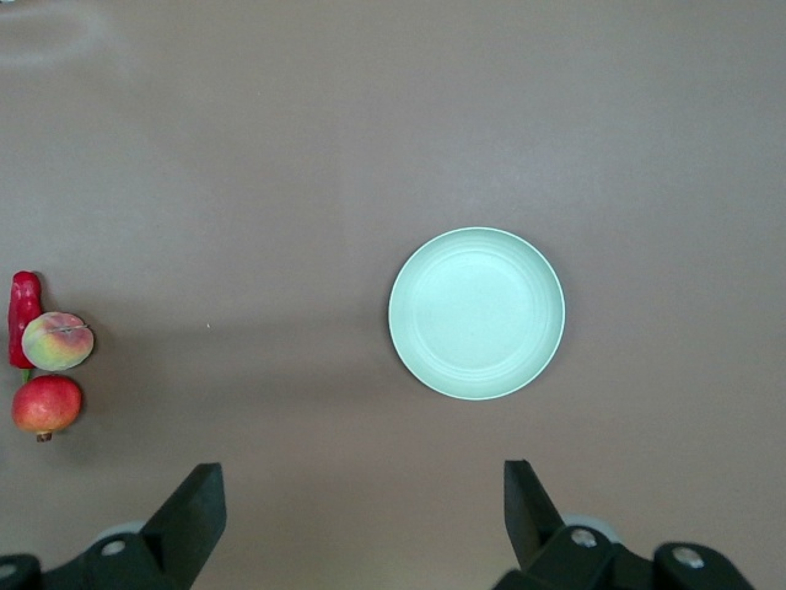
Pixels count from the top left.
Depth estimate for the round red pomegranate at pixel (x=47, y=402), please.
641 millimeters.
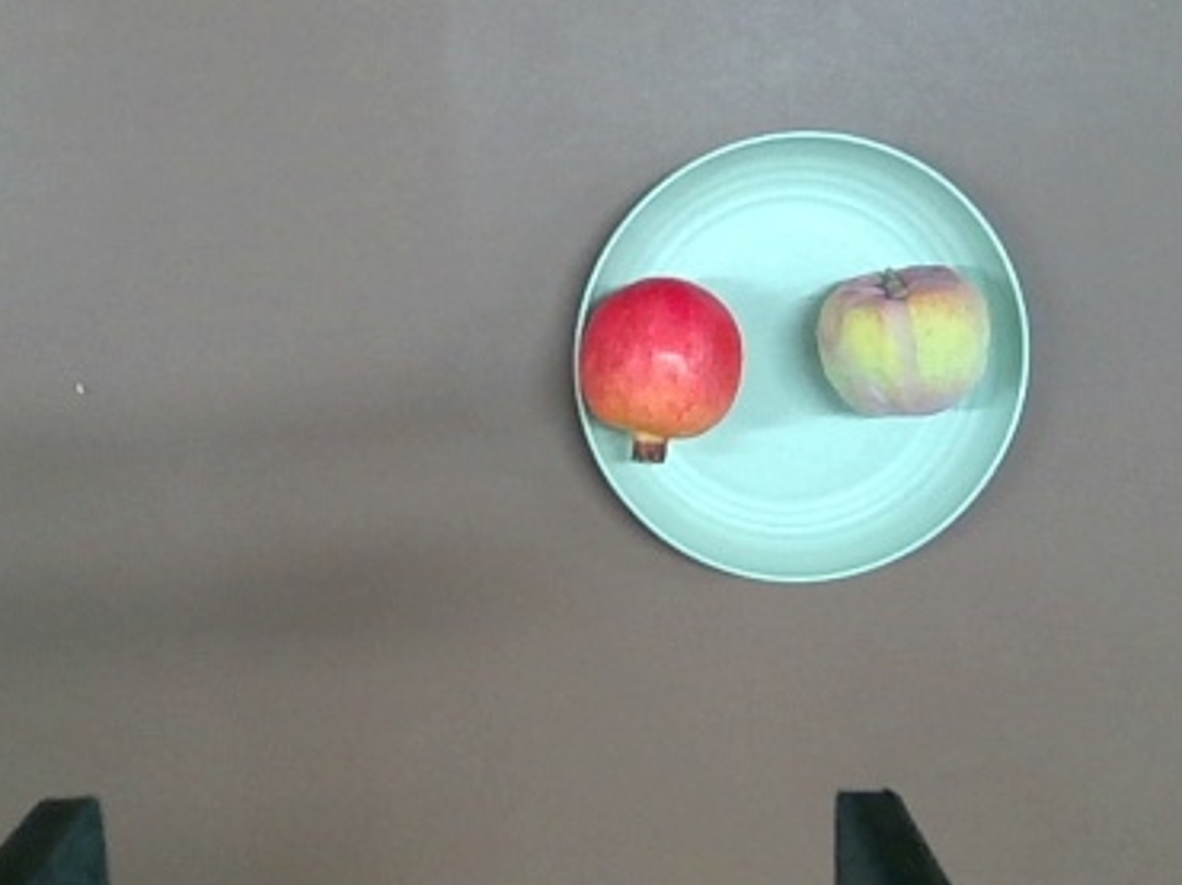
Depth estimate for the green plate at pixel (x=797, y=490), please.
641 millimeters.
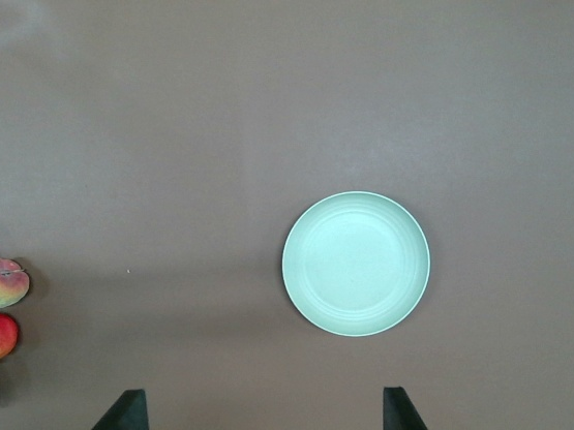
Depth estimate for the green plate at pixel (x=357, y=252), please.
632 millimeters.
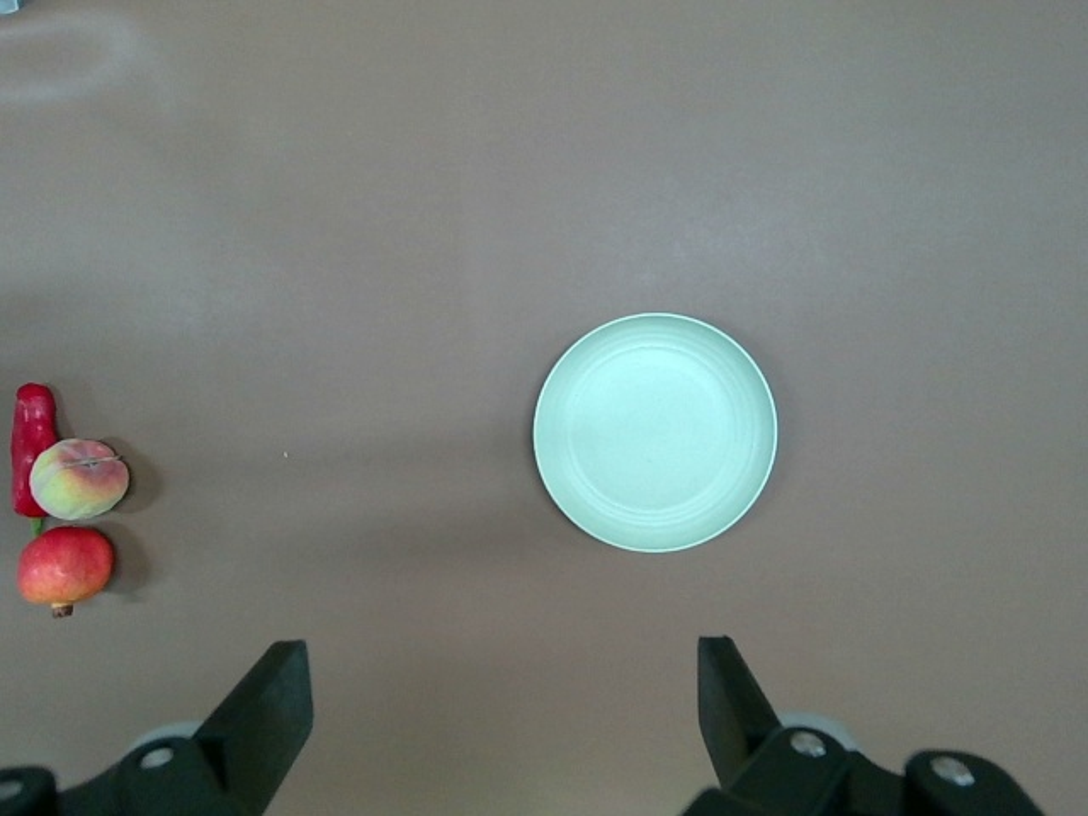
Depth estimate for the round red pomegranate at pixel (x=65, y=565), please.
644 millimeters.
